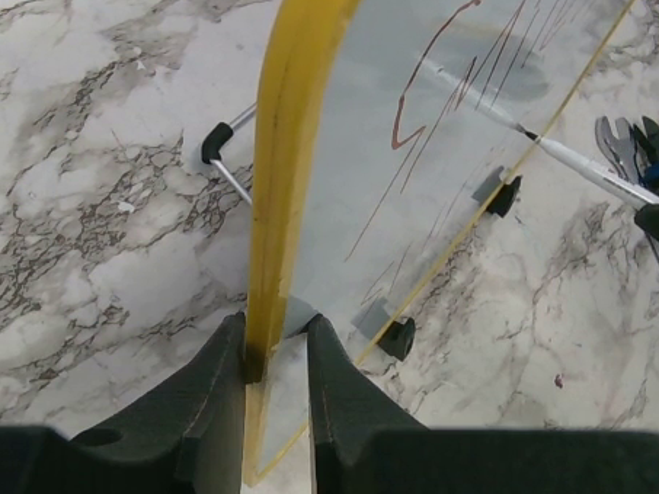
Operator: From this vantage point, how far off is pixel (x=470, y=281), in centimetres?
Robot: Roughly 39.9 cm
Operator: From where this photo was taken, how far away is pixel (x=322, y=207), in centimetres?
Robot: Roughly 9.6 cm
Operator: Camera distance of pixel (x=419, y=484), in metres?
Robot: Roughly 0.032 m
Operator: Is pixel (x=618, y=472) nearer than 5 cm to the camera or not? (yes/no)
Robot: Yes
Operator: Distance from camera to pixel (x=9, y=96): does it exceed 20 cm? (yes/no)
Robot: Yes
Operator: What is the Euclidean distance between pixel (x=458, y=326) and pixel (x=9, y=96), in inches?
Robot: Roughly 11.8 in
